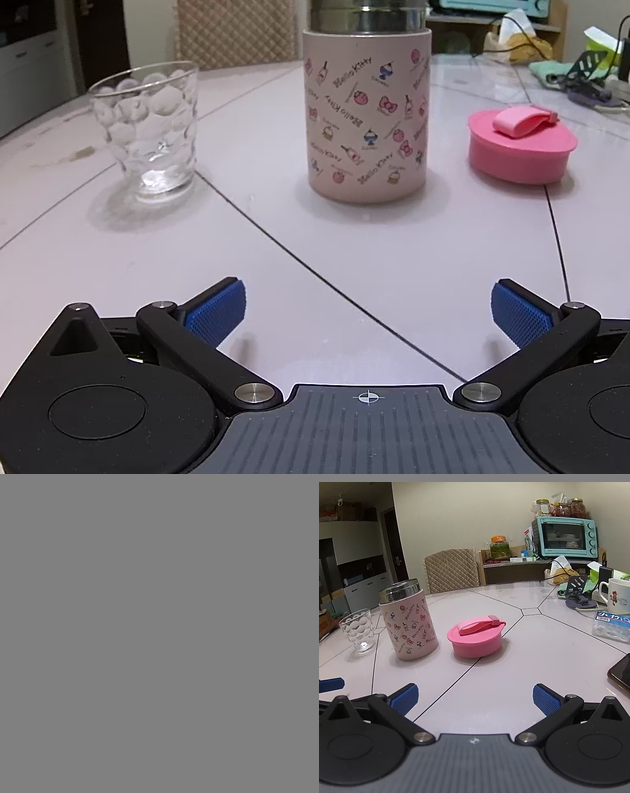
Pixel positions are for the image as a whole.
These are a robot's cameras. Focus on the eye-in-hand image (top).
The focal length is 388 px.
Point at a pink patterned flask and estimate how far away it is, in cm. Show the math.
Location: (367, 115)
Opposite edges: (304, 99), (429, 99)
Size in pixels = 429 - 304 = 125 px
Actual size ≈ 7.8 cm
Distance = focal length * actual size / size in pixels = 388 * 7.8 / 125 = 24.2 cm
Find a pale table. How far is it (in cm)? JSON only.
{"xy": [315, 259], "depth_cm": 20.4}
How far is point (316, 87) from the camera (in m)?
0.23
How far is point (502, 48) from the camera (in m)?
0.69
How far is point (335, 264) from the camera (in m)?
0.20
